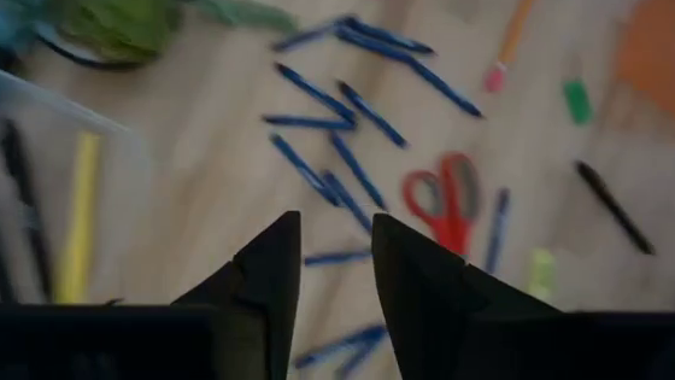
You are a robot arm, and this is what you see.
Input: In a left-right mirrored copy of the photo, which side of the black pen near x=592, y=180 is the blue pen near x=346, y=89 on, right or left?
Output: right
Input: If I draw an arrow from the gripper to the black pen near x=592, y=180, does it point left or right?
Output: right
